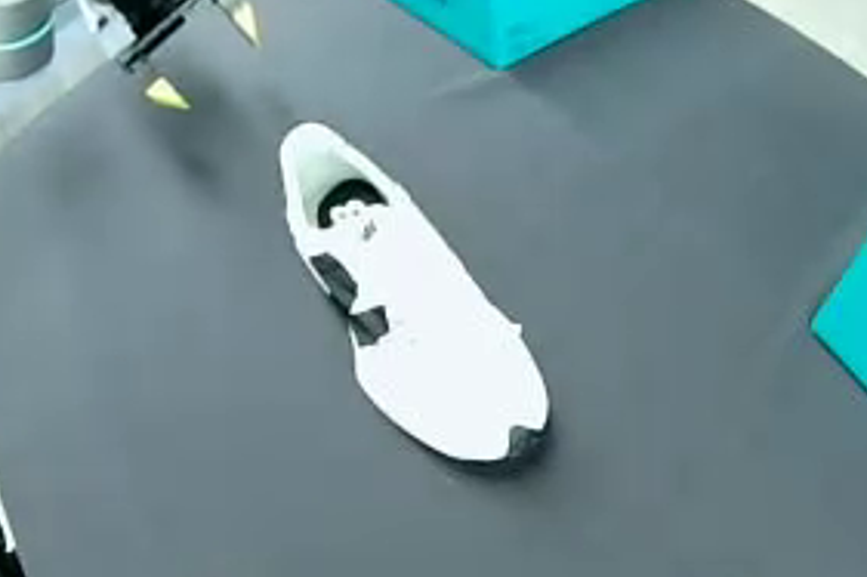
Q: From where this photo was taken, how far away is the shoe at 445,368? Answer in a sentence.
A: The depth is 17.1 inches.
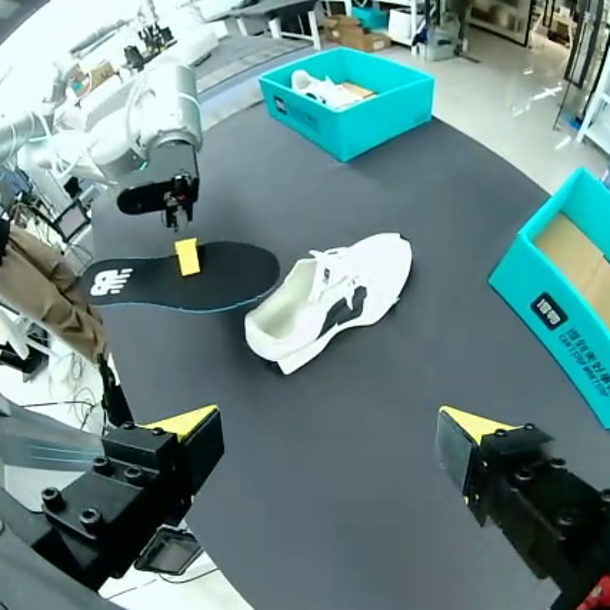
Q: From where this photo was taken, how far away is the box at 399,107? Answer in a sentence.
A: The depth is 22.5 inches.
